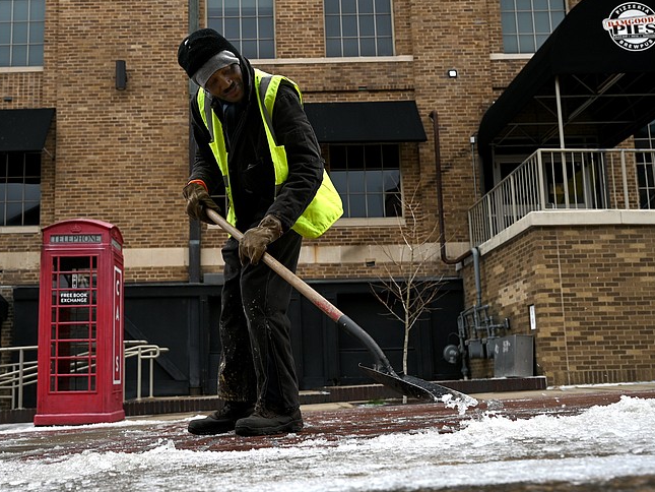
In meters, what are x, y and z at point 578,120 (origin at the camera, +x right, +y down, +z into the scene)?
(5.11, -2.56, 15.61)

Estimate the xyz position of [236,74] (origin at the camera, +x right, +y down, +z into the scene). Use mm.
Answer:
(-456, -856, 3901)

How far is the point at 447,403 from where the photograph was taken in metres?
3.86

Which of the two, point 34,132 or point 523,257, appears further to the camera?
point 34,132

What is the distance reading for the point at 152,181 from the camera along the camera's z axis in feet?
52.1

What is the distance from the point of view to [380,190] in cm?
1604

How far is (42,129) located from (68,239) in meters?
7.44

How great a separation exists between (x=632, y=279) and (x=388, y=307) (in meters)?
4.99

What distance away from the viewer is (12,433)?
19.4 feet

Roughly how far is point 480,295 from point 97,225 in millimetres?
7939

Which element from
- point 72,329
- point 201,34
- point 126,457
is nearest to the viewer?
point 126,457

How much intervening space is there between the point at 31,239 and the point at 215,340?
4.21 m

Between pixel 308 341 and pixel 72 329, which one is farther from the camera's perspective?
pixel 308 341

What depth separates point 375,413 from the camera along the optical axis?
4.89 meters

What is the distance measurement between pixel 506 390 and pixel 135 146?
9.35m

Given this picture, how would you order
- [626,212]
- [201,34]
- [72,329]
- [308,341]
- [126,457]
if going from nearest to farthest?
[126,457] < [201,34] < [72,329] < [626,212] < [308,341]

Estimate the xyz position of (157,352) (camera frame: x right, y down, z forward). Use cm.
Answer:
(-265, 166, 1224)

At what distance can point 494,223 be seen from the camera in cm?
1461

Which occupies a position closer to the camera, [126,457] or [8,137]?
[126,457]

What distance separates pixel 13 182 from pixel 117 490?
607 inches

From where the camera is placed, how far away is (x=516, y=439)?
2.71m

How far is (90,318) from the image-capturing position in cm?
892

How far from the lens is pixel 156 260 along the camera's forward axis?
15585 mm
